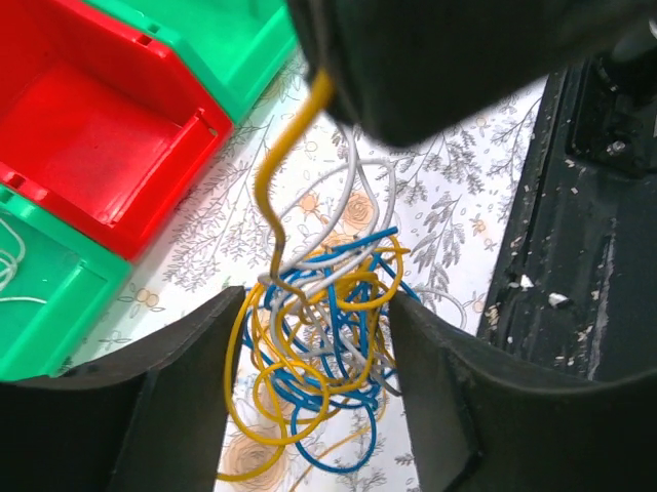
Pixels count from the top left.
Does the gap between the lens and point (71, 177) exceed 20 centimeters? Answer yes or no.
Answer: yes
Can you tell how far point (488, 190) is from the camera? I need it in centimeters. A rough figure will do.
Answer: 33 centimeters
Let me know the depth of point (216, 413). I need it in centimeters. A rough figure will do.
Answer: 11 centimeters
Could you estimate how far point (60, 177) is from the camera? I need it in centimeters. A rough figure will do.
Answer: 30 centimeters
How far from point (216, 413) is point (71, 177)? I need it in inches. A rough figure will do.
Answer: 10 inches
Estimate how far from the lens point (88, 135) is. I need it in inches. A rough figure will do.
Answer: 12 inches
